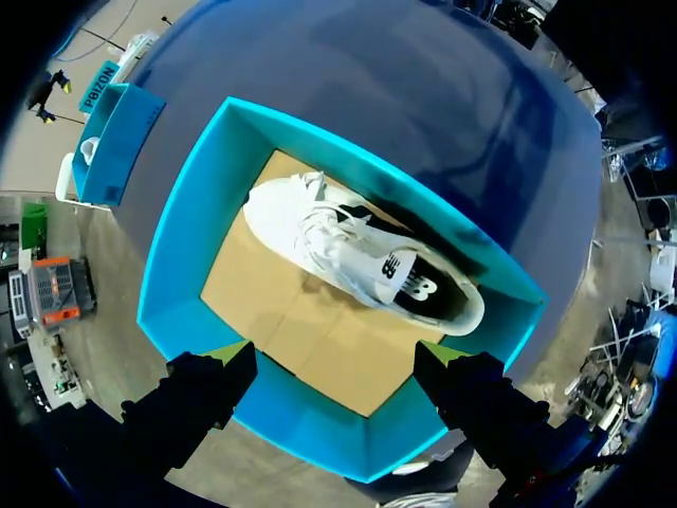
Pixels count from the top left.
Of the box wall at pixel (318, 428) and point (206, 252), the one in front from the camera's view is the box wall at pixel (318, 428).
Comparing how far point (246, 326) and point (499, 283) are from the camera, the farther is point (246, 326).
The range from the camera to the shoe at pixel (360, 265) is 19.3 cm.
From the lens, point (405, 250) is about 19.0 cm away.
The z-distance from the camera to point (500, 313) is 19.5 cm.
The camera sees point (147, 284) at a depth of 19.4 cm.
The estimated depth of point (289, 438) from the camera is 19.9 cm.
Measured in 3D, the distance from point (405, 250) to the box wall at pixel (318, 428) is 25.6 cm.
